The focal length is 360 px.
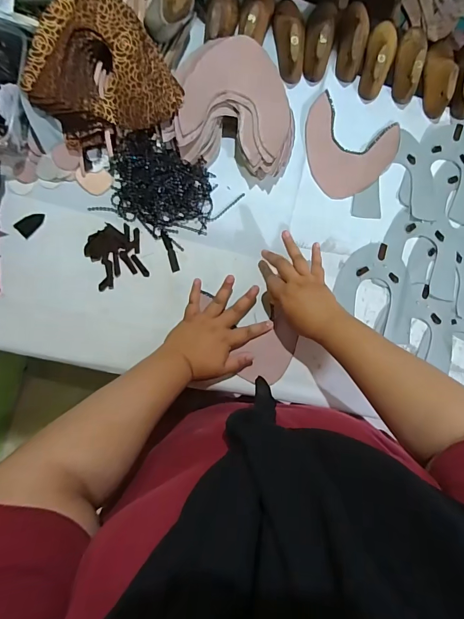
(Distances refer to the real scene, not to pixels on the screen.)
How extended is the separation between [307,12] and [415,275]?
0.495 m

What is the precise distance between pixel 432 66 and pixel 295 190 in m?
0.327

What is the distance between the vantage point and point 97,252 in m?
0.579

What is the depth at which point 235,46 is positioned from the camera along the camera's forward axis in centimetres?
55.3

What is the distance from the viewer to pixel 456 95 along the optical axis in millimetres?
585

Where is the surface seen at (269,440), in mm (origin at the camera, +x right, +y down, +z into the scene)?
(35, 117, 314)

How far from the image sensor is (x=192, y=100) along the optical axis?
55.4 centimetres

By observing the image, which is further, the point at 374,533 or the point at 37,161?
the point at 37,161

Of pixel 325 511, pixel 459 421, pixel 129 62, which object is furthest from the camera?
pixel 129 62

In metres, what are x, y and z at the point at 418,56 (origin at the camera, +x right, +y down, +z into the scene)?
(0.310, -0.417, 0.566)

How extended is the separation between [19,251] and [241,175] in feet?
1.181

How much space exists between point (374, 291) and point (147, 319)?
0.378 metres

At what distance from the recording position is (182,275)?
1.914ft

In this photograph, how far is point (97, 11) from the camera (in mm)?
520

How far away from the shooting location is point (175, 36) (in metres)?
0.583

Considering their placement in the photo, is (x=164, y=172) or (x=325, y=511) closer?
(x=325, y=511)

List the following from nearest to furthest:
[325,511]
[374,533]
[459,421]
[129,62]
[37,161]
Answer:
[374,533] < [325,511] < [459,421] < [129,62] < [37,161]

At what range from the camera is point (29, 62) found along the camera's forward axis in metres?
0.520

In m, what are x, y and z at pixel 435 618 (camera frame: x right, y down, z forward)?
(0.095, 0.144, 0.155)

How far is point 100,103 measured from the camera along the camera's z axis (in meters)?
0.533

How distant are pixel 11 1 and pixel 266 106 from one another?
15.49 inches

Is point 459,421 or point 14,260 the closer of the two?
point 459,421

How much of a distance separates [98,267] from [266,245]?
263 millimetres
